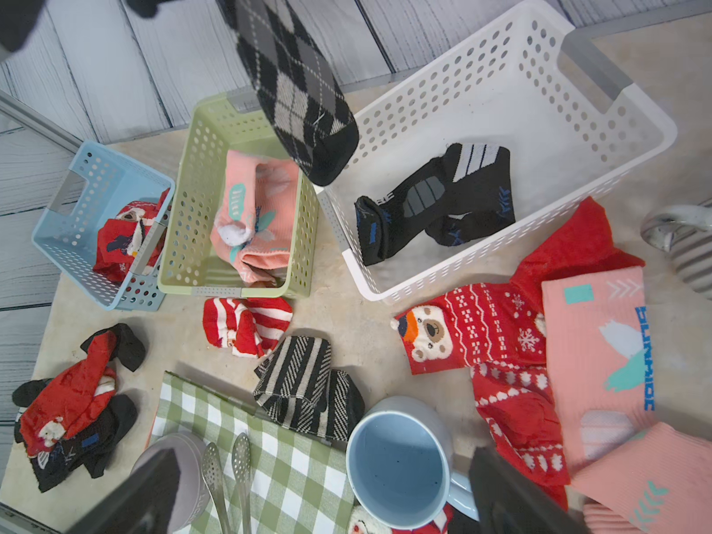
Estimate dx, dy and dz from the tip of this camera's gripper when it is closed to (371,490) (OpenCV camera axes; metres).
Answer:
(0.023, 0.146, 0.190)

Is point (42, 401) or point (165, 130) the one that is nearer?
point (42, 401)

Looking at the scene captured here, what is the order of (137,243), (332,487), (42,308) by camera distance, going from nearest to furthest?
(332,487) → (137,243) → (42,308)

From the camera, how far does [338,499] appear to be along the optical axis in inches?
12.80

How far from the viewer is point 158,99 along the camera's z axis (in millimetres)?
551

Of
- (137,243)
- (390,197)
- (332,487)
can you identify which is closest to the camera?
(332,487)

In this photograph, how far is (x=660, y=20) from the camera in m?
0.41

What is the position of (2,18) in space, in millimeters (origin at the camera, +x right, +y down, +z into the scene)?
(-127, -84, 100)

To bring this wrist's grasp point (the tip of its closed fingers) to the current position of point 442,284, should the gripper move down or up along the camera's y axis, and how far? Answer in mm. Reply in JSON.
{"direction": "up", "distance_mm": 35}

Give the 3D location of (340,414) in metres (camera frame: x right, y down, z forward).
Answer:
(-0.020, 0.169, 0.356)

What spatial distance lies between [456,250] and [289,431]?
0.29m

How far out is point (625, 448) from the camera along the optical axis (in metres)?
0.28

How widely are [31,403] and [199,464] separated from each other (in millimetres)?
342

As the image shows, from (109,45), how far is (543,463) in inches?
30.66

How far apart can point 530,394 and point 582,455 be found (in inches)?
2.38

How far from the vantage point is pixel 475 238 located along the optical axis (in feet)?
1.23

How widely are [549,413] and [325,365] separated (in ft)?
0.75

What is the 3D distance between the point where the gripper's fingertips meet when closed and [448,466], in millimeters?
209

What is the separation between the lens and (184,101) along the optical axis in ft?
1.83

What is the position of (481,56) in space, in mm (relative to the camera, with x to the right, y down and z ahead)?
(147, -234, 389)

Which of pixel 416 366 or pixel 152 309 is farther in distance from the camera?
pixel 152 309

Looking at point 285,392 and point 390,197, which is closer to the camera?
point 285,392

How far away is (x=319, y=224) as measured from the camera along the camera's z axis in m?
0.44

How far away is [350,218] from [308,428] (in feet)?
0.86

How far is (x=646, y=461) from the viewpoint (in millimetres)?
268

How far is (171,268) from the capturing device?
0.41 metres

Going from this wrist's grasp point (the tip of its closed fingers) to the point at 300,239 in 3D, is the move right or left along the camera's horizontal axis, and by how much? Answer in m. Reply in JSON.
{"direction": "left", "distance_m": 0.064}
